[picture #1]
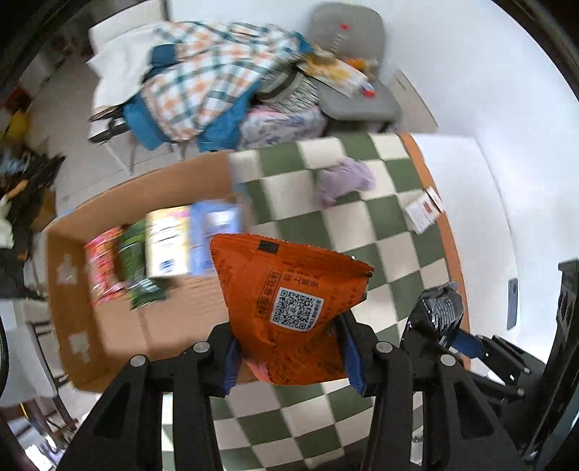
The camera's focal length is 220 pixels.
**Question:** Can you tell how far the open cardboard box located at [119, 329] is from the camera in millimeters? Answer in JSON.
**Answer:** {"result_mm": 271}

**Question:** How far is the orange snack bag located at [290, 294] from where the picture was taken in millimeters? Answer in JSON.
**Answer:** {"result_mm": 89}

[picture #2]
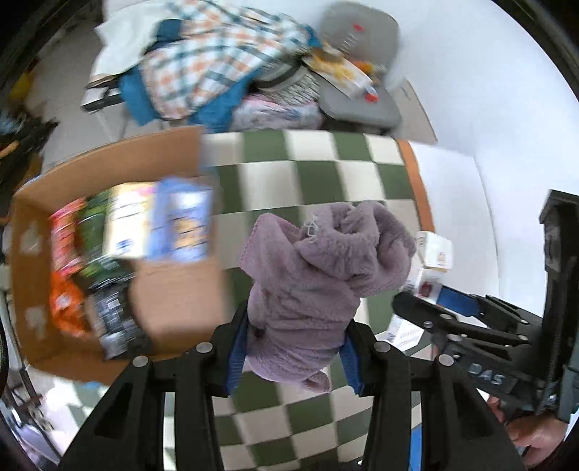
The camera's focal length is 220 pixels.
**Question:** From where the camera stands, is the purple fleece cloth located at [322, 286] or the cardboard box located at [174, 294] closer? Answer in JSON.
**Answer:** {"result": "purple fleece cloth"}

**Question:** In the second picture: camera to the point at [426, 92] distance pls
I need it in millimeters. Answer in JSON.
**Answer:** {"result_mm": 642}

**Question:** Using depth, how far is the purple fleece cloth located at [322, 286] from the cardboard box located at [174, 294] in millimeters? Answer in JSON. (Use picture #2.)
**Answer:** {"result_mm": 246}

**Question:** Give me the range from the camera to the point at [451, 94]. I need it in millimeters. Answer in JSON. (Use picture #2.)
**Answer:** {"result_mm": 526}

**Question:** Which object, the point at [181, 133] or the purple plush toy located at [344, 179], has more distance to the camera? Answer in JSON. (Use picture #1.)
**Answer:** {"result": "point at [181, 133]"}

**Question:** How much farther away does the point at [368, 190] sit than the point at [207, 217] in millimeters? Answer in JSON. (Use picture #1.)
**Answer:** {"result_mm": 74}

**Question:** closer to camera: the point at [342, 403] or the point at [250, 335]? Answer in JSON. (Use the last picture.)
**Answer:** {"result": "point at [250, 335]"}

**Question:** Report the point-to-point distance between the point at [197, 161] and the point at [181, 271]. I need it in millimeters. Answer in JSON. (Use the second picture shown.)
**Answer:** {"result_mm": 143}

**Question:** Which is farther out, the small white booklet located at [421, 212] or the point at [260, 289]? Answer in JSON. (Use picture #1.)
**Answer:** {"result": "small white booklet located at [421, 212]"}

